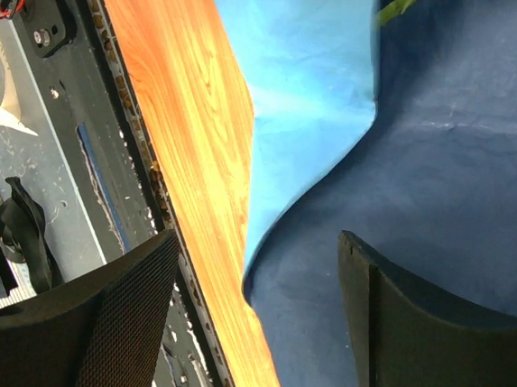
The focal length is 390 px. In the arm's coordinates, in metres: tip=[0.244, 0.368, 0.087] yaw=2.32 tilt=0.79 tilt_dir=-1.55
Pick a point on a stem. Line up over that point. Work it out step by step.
Stem: pixel (405, 3)
Where the gripper would land: (312, 205)
Error right in the picture: about 0.029 m
Error up in the picture: about 0.084 m
Picture right, in the arm's axes = (cos(yaw), sin(yaw)) = (cos(2.32), sin(2.32)) = (-0.681, 0.732)
Picture up, in the arm's axes = (-sin(yaw), cos(yaw)) = (-0.732, -0.681)
Move = error right * picture right + error up * picture up = 0.029 * (-0.681, 0.732) + 0.084 * (-0.732, -0.681) = (-0.081, -0.036) m
Goal = tip + move = (0.244, 0.368) + (-0.081, -0.036) = (0.163, 0.332) m
Distance to move = sqrt((-0.081)^2 + (-0.036)^2) = 0.089 m
Lined up before moving (within 0.02 m)? 0.089 >= 0.02, so no
